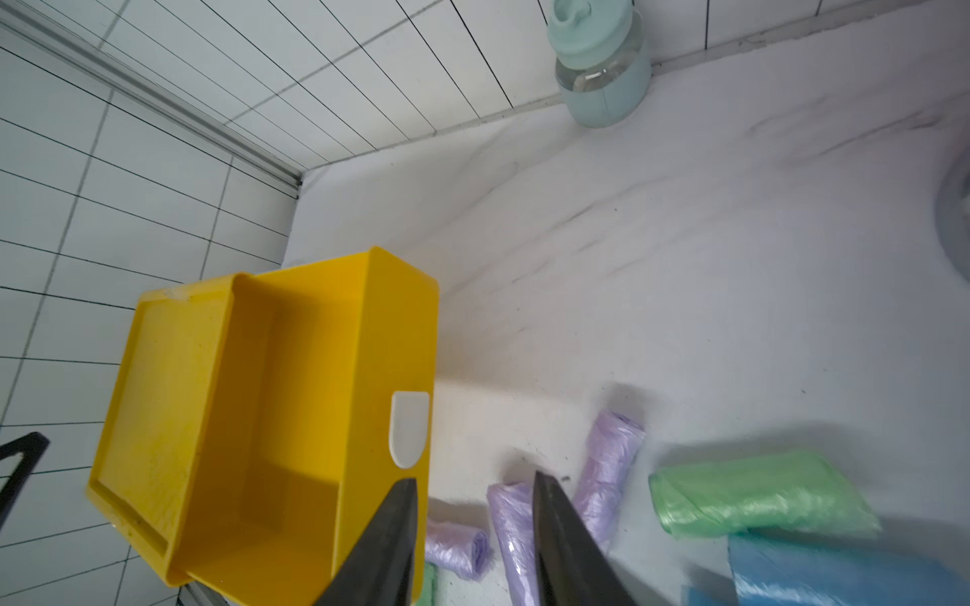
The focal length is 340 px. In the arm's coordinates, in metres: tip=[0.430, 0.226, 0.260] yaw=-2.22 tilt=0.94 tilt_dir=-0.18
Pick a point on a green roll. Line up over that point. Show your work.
Green roll: pixel (786, 491)
Where the gripper would land: (613, 457)
Offset right in the image ≈ 0.099 m
Offset up in the image ≈ -0.014 m
Image right, in the arm's axes = (cos(yaw), sin(yaw)) = (cos(-2.22), sin(-2.22)) = (-0.605, -0.797)
Image up, in the arm's axes = (-sin(yaw), cos(yaw)) = (0.797, -0.605)
Move = offset right · image right + offset up · image up = 0.099 · (-0.605, -0.797) + (-0.014) · (0.797, -0.605) = (-0.071, -0.070) m
New position = tip + move = (0.430, 0.226) + (-0.071, -0.070) = (0.359, 0.156) m
Distance to move = √((-0.071)² + (-0.070)²) = 0.100 m
Lined up to begin with (within 0.02 m)? 0.100 ≥ 0.02, so no
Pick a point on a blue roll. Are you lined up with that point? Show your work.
Blue roll: pixel (783, 573)
Where the gripper would land: (613, 457)
Offset right in the image ≈ 0.089 m
Offset up in the image ≈ -0.057 m
Image right, in the arm's axes = (cos(yaw), sin(yaw)) = (cos(-2.22), sin(-2.22)) = (-0.605, -0.797)
Image up, in the arm's axes = (-sin(yaw), cos(yaw)) = (0.797, -0.605)
Move = offset right · image right + offset up · image up = 0.089 · (-0.605, -0.797) + (-0.057) · (0.797, -0.605) = (-0.099, -0.036) m
New position = tip + move = (0.430, 0.226) + (-0.099, -0.036) = (0.331, 0.190) m
Distance to move = √((-0.099)² + (-0.036)²) = 0.105 m
Lined up (within 0.02 m)? 0.105 ≥ 0.02, so no
